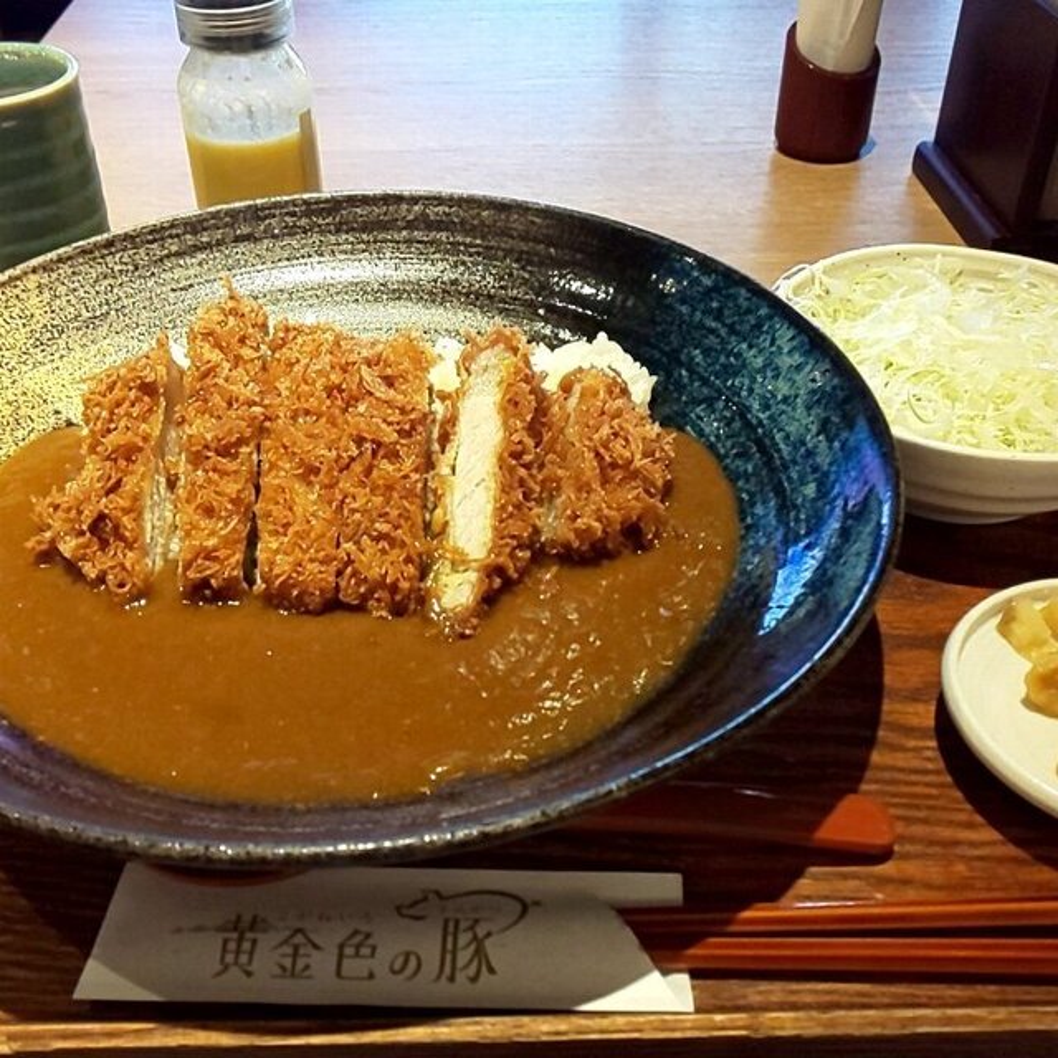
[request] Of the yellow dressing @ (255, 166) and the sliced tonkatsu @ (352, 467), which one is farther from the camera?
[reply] yellow dressing
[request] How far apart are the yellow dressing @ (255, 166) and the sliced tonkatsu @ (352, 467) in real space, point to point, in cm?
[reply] 17.4
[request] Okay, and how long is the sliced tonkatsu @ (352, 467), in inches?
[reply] 7.2
